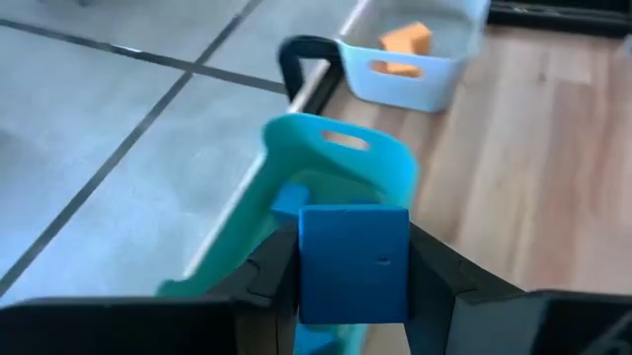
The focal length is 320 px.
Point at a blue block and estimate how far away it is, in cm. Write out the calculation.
Pixel: (354, 238)
Opposite edges: (354, 205), (354, 322)
Size in pixels = 322 − 205 = 117 px
Actual size ≈ 3.1 cm
Distance from the camera = focal length × actual size ÷ size in pixels = 320 × 3.1 ÷ 117 = 8.5 cm
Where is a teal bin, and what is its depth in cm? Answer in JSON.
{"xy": [346, 173], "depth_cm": 32.4}
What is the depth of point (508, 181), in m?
0.307
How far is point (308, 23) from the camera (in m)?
1.905
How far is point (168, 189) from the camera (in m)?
1.439
